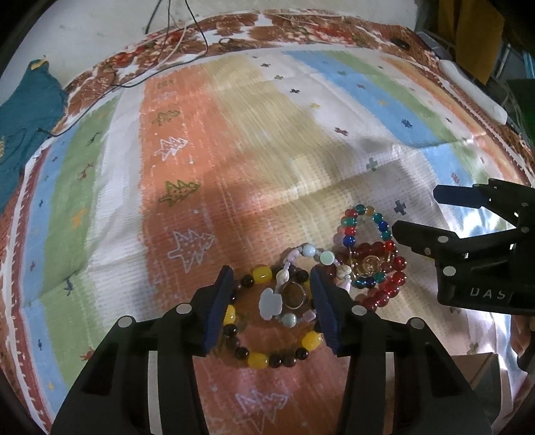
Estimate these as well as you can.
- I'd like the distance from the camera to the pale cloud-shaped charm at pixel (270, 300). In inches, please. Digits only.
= 5.3
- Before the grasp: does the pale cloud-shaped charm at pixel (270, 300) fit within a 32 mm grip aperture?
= Yes.
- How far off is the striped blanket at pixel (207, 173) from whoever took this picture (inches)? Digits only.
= 7.4
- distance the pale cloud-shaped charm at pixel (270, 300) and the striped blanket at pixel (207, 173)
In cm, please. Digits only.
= 12.9
